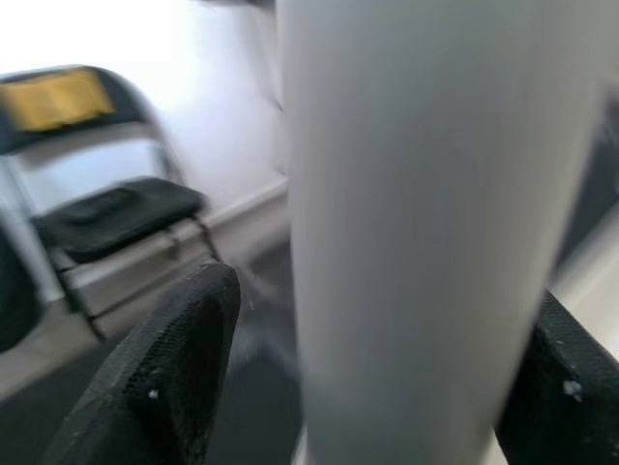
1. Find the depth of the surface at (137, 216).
The surface at (137, 216) sits about 0.910 m away.
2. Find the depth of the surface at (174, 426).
About 0.063 m from the camera.
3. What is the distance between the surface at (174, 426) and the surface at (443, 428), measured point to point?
Approximately 0.044 m.
